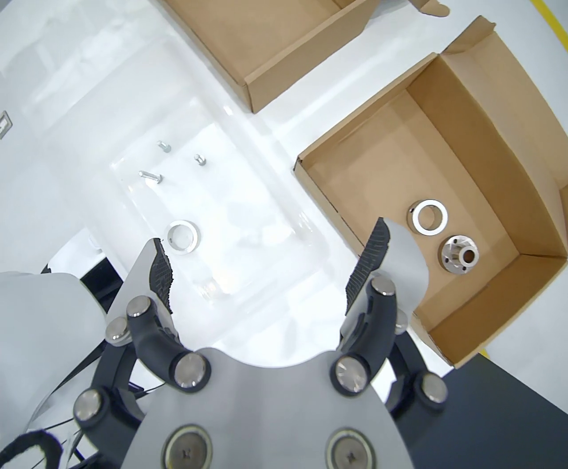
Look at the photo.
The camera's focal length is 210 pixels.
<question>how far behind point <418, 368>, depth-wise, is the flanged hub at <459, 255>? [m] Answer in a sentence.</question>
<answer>Compared with point <418, 368>, the flanged hub at <459, 255> is farther from the lens by 0.206 metres.</answer>
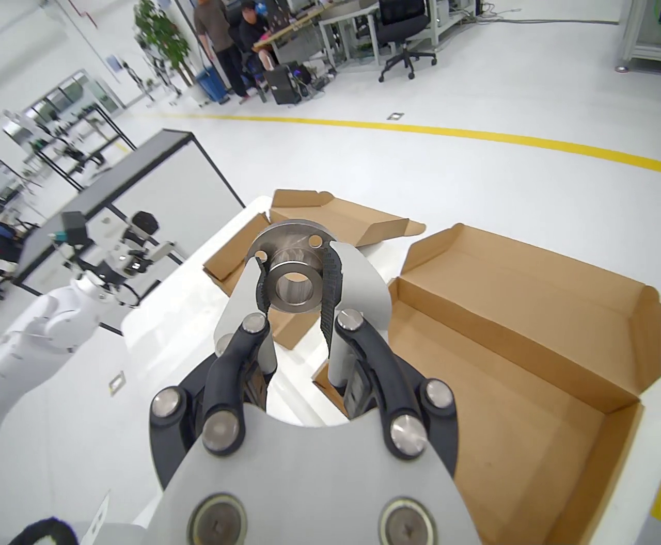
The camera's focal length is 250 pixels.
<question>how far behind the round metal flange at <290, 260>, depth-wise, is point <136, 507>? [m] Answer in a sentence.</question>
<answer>Compared with the round metal flange at <290, 260>, point <136, 507> is farther from the lens by 0.838 metres.</answer>
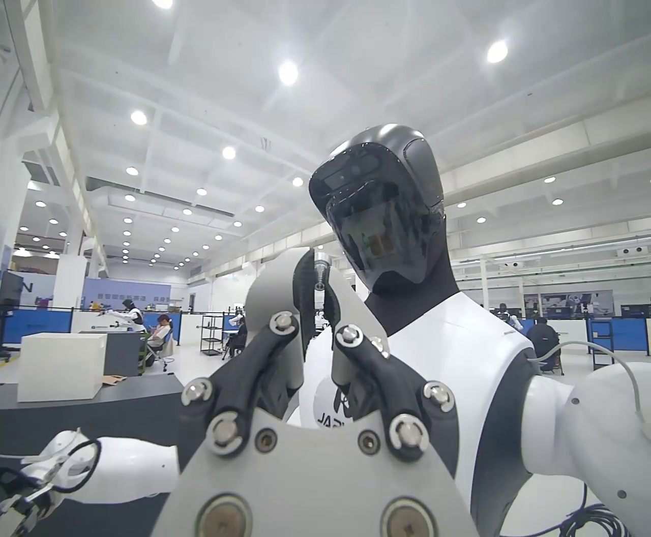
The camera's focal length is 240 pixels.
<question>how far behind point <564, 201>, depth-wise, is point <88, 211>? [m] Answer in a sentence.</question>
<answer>Compared with point <564, 201>, point <88, 211> is farther from the lens by 1.844 metres.</answer>
